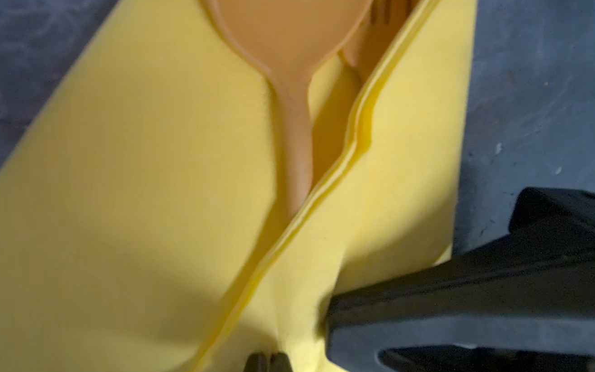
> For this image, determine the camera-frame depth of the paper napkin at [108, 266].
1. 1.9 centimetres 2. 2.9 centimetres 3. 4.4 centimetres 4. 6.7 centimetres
4
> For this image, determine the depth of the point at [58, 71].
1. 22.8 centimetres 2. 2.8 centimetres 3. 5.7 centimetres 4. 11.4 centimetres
3
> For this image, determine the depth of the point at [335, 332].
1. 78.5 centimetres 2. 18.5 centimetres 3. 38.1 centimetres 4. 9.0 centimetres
4
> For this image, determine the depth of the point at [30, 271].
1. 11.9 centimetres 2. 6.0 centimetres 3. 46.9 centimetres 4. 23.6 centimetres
2
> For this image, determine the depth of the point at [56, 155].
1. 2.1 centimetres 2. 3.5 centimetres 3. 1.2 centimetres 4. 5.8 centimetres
4
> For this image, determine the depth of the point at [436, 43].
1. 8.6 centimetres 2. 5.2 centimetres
1
